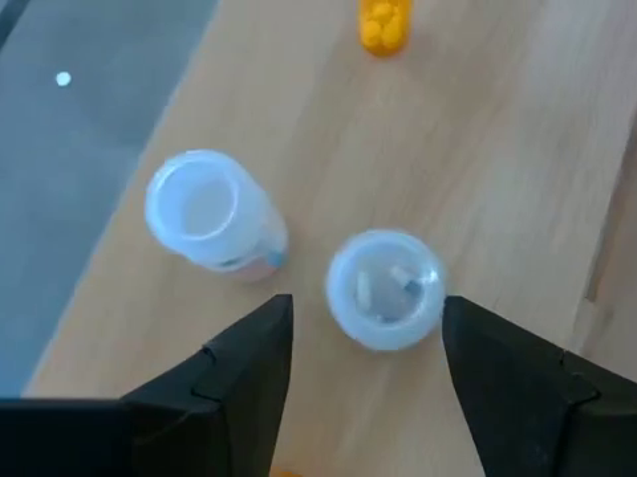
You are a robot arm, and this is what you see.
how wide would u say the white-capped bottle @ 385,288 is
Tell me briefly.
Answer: Approximately 4.6 centimetres.
